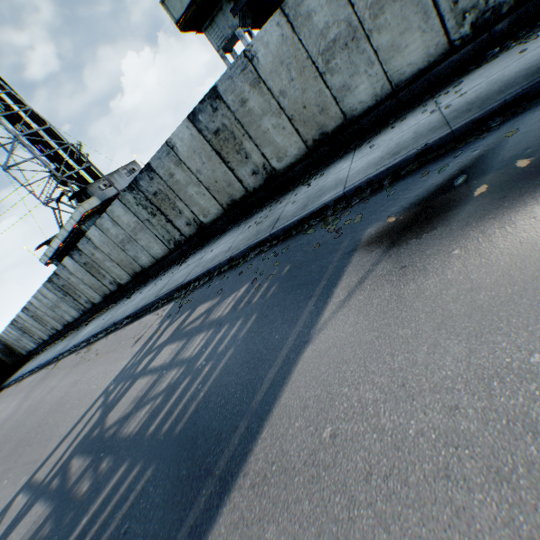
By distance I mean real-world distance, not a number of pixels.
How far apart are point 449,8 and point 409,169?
375 cm

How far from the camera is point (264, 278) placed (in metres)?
5.38

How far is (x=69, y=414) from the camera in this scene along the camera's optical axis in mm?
6969

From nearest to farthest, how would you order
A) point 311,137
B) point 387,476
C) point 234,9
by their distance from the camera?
point 387,476
point 311,137
point 234,9

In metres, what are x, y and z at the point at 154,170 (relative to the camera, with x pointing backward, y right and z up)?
(-10.18, -4.04, 3.47)

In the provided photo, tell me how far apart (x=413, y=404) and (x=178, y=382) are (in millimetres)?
3580

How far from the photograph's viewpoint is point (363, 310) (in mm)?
2963

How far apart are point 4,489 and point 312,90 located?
36.7 ft

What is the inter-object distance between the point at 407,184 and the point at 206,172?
6.91 meters

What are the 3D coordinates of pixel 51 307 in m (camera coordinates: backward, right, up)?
(-19.84, -14.88, -2.59)

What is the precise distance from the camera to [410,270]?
2.96 m

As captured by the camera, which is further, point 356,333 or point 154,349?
point 154,349

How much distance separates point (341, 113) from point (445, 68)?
2286 millimetres

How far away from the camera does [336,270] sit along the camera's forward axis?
3906 millimetres

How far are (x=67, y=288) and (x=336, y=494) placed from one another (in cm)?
1997

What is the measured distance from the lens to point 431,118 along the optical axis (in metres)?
5.31

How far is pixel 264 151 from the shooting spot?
28.0ft

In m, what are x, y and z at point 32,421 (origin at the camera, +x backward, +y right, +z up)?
(-8.94, -7.31, -4.67)

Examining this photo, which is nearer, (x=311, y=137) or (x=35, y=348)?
(x=311, y=137)

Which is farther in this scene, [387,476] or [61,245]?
[61,245]

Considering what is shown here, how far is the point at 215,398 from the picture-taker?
138 inches

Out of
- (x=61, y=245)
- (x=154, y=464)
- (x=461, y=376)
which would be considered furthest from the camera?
(x=61, y=245)

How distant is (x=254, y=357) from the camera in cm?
361
